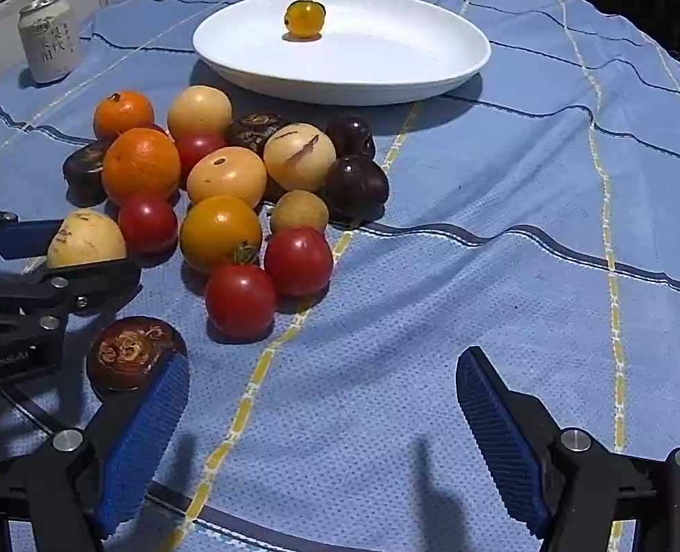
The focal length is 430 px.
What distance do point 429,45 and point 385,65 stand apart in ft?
0.23

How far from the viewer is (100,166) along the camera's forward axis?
8.71 inches

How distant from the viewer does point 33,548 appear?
10.5 centimetres

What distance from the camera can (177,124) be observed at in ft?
0.78

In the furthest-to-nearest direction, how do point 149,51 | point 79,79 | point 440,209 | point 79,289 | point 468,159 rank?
point 149,51, point 79,79, point 468,159, point 440,209, point 79,289

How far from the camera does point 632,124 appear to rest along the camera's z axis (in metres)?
0.31

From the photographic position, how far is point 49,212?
22.5cm

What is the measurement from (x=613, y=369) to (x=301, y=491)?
0.481 ft

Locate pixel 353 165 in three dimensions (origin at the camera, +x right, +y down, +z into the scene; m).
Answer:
(0.007, -0.056, 0.212)

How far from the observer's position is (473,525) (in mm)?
128

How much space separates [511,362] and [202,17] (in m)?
0.51

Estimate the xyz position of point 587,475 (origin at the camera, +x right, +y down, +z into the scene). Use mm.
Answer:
(46, 38, 64)

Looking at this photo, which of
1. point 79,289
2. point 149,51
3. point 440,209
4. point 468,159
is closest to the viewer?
point 79,289

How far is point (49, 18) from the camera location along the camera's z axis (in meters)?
0.29

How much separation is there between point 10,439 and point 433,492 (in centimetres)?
17.2

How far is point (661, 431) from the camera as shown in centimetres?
14.6

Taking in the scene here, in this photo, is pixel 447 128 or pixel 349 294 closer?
pixel 349 294

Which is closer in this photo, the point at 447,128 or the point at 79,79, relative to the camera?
the point at 447,128

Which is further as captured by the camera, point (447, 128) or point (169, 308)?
point (447, 128)

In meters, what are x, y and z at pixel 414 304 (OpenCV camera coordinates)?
(0.033, 0.013, 0.189)

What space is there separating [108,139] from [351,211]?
16.9 centimetres

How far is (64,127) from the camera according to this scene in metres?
0.28
